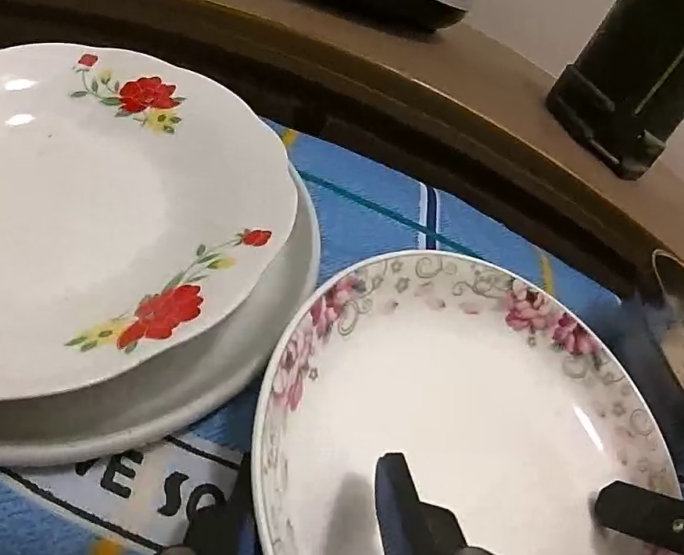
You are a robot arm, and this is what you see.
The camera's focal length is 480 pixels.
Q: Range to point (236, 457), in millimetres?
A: About 121 mm.
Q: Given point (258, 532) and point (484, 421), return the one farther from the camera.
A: Point (484, 421) is further away.
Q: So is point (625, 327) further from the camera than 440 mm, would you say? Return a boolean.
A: false
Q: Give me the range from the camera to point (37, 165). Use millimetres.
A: That's 158 mm.
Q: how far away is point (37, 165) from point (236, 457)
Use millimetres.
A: I'd say 136 mm.
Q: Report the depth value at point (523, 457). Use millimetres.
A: Approximately 157 mm.
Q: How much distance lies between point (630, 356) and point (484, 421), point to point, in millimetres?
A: About 104 mm apart.
